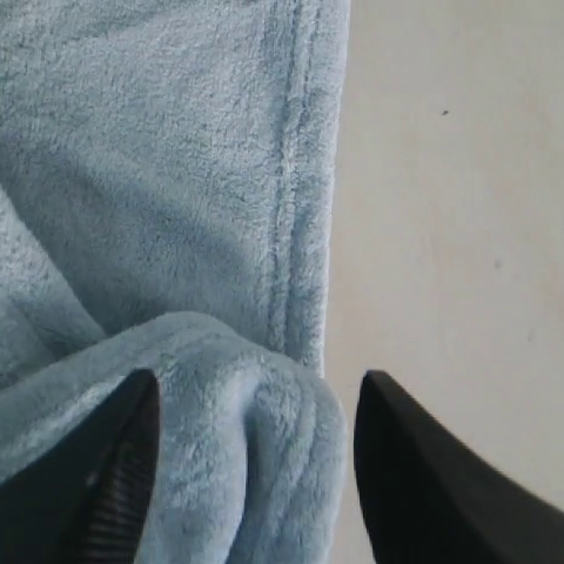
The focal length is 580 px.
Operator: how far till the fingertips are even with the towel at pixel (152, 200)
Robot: 12.1 cm along the approach axis.
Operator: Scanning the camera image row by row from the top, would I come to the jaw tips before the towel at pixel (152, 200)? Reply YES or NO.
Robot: NO.
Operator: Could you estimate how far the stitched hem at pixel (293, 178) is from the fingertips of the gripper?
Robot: That's about 14.4 cm.
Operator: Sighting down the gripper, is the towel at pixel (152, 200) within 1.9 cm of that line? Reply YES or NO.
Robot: NO
